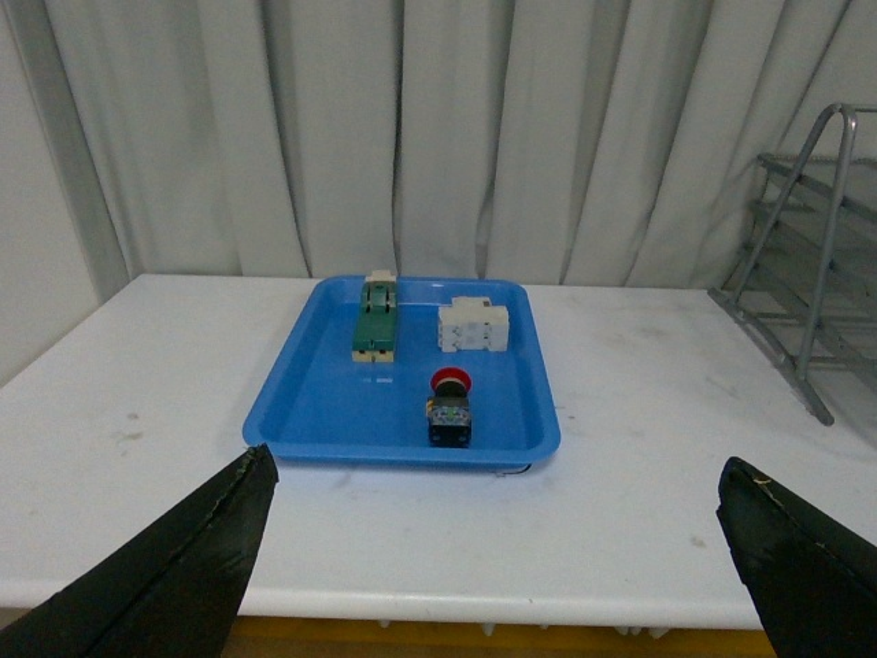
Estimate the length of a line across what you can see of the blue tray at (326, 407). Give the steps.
Actual size ≈ 25.9 cm
Opposite edges: (274, 365), (545, 377)
Size in pixels = √((545 − 274)² + (377 − 365)²) = 271 px
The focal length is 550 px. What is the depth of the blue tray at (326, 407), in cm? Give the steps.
Depth = focal length × actual size / size in pixels = 550 × 25.9 / 271 = 52.6 cm
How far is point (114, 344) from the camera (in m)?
0.612
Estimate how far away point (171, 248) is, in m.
0.745
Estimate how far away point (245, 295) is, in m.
0.720
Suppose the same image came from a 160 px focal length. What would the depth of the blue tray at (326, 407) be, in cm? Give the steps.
Depth = focal length × actual size / size in pixels = 160 × 25.9 / 271 = 15.3 cm
